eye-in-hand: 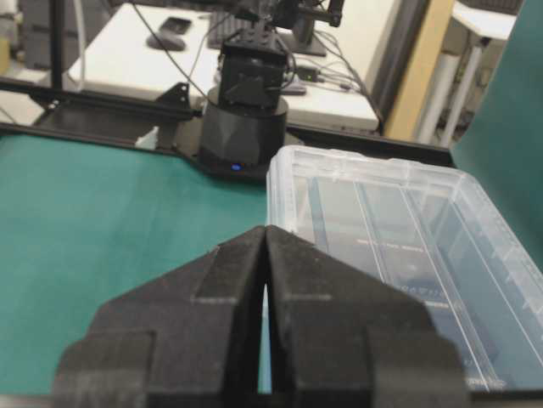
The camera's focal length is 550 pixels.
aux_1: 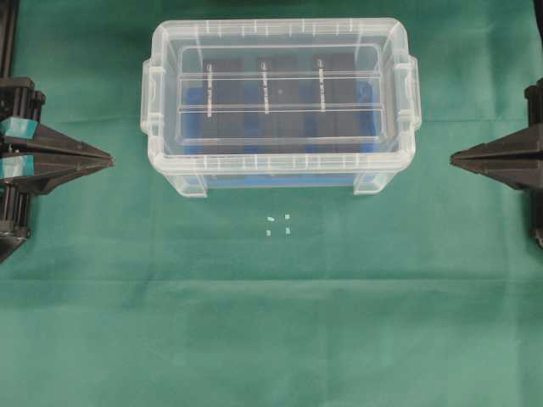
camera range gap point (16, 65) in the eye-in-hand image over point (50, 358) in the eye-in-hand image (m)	2.40
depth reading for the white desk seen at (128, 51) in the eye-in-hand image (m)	1.25
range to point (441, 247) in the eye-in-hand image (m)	0.51
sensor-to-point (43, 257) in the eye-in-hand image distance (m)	0.58
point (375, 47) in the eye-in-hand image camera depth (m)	2.47
